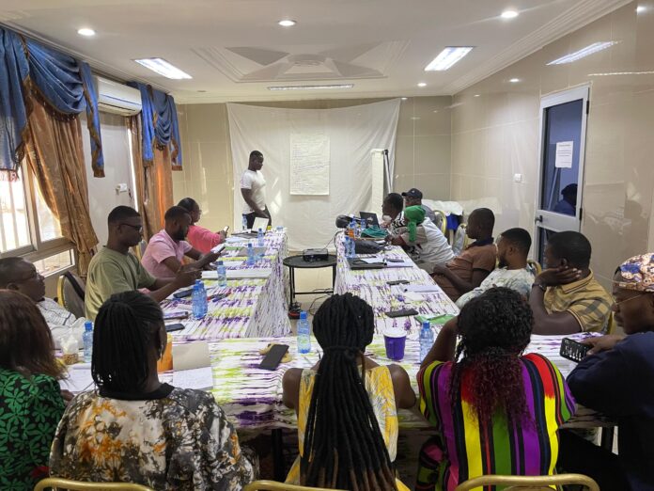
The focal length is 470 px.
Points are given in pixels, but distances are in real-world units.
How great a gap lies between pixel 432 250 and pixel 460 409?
305 cm

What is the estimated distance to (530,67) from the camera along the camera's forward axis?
4398mm

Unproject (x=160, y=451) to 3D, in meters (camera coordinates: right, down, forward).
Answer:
(-0.40, 0.50, 1.13)

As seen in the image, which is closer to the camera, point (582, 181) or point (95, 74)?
point (582, 181)

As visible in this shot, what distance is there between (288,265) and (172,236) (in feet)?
4.10

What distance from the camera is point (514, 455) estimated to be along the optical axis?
1.21 m

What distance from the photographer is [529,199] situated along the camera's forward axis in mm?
4480

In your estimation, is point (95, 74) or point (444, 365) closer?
point (444, 365)

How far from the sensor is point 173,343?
1.95 m

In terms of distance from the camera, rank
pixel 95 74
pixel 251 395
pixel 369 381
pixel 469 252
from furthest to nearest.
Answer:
pixel 95 74, pixel 469 252, pixel 251 395, pixel 369 381

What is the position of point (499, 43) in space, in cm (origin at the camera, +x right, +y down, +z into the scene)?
(157, -184, 425)

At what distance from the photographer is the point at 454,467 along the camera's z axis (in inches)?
50.4

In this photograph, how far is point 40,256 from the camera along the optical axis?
13.2 feet

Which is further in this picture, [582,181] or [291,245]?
[291,245]

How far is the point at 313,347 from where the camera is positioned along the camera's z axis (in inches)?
77.1

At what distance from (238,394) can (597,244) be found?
2.85m

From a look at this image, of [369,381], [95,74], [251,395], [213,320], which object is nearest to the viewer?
[369,381]

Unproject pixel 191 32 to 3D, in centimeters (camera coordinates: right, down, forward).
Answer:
(-107, -167, 365)

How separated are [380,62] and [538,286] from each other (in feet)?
12.2

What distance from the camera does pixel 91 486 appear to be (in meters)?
1.04

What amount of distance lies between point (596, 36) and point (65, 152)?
14.1 feet

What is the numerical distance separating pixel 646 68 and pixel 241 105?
6083mm

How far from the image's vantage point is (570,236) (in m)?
2.18
